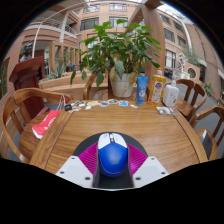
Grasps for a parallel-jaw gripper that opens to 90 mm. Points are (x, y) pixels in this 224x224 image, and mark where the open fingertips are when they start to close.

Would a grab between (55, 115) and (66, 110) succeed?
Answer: No

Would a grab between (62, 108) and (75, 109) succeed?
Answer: Yes

